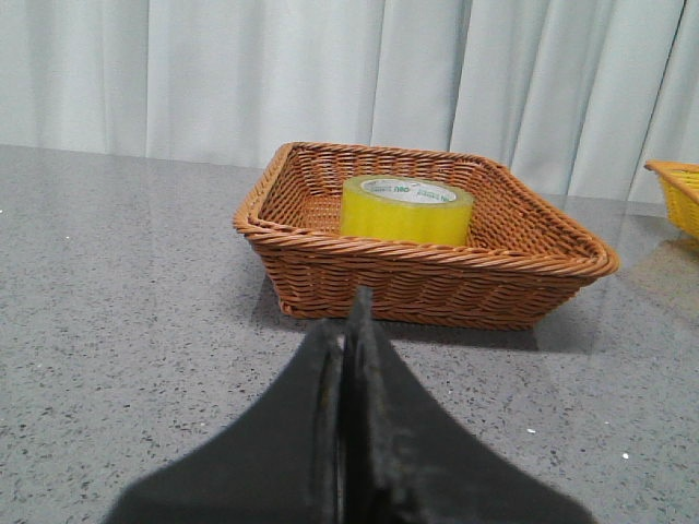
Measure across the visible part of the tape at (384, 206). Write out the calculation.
Physical size: about 10.3 cm
Opposite edges: (342, 203), (469, 215)
Apparent size = sqrt((469 - 342)^2 + (215 - 203)^2) = 128 px
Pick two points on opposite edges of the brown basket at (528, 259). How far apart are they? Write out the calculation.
Physical size: about 23.9 cm
Opposite edges: (234, 226), (607, 247)
Apparent size = sqrt((607 - 234)^2 + (247 - 226)^2) = 374 px
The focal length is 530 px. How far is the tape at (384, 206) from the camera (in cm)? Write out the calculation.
Depth = focal length * physical size / apparent size = 530 * 10.3 / 128 = 42.6 cm
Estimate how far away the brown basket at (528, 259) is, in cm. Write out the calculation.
Depth = focal length * physical size / apparent size = 530 * 23.9 / 374 = 33.9 cm
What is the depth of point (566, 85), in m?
0.77
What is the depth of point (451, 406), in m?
0.28
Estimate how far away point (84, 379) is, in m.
0.28
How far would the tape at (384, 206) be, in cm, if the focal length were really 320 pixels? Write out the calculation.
Depth = focal length * physical size / apparent size = 320 * 10.3 / 128 = 25.8 cm
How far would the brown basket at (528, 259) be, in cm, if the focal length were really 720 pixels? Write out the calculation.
Depth = focal length * physical size / apparent size = 720 * 23.9 / 374 = 46.0 cm
